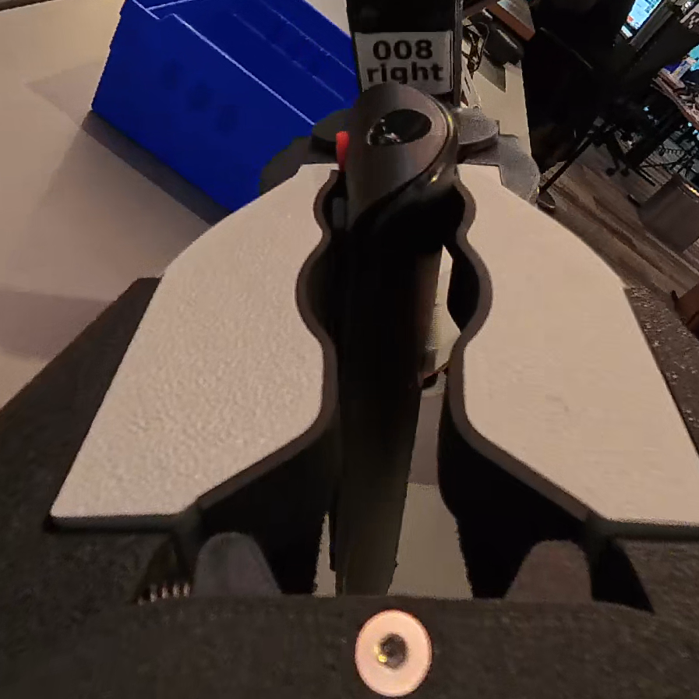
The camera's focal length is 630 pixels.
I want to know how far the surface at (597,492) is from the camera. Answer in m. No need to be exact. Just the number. 0.07
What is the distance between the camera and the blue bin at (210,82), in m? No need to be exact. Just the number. 0.39
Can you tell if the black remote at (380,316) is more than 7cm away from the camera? Yes
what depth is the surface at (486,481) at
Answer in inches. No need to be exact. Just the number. 3
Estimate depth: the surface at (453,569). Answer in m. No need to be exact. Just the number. 0.38
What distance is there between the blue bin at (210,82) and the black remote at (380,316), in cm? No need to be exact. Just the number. 33
